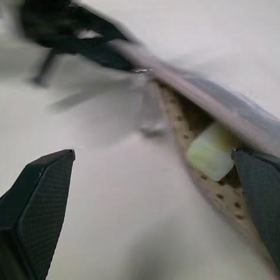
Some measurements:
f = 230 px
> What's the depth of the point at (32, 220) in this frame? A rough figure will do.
6 centimetres
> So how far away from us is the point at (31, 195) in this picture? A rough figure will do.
6 centimetres
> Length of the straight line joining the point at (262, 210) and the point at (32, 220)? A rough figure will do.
7 centimetres
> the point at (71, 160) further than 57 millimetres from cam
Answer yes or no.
Yes
